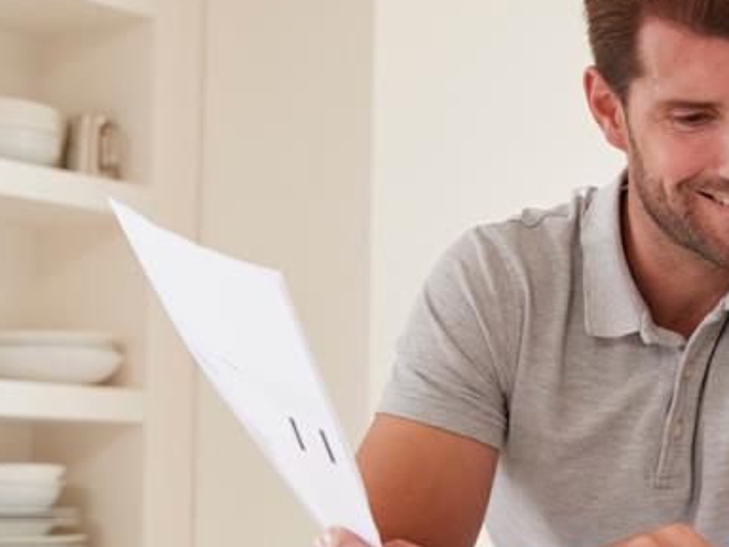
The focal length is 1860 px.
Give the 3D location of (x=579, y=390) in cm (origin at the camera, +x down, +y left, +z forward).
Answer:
(13, -23, 202)

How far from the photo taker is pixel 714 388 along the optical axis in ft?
6.37

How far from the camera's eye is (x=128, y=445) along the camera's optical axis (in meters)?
3.48

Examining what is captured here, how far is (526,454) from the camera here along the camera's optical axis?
6.62 feet

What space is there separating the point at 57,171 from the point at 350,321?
0.60 meters

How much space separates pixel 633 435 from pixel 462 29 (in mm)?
1525

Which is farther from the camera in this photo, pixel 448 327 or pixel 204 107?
pixel 204 107

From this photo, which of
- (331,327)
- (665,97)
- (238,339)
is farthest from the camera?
(331,327)

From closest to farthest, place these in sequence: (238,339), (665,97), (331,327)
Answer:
(238,339)
(665,97)
(331,327)

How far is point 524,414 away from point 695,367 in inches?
7.7

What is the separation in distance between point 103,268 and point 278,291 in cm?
247

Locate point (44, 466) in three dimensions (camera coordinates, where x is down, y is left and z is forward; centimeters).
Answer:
(34, 55, 335)

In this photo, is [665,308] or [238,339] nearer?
[238,339]

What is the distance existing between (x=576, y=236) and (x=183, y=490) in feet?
5.09

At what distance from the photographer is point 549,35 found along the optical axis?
3.48 meters

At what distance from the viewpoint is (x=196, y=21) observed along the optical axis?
359 cm

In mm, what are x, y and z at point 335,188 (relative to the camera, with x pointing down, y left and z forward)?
(-149, 51, 3299)

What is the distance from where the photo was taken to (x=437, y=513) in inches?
76.2

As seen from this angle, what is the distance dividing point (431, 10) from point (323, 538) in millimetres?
2047

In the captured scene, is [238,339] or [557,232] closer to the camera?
[238,339]

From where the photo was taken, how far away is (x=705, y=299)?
203cm

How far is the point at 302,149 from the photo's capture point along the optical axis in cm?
337

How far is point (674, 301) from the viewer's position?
6.70 ft
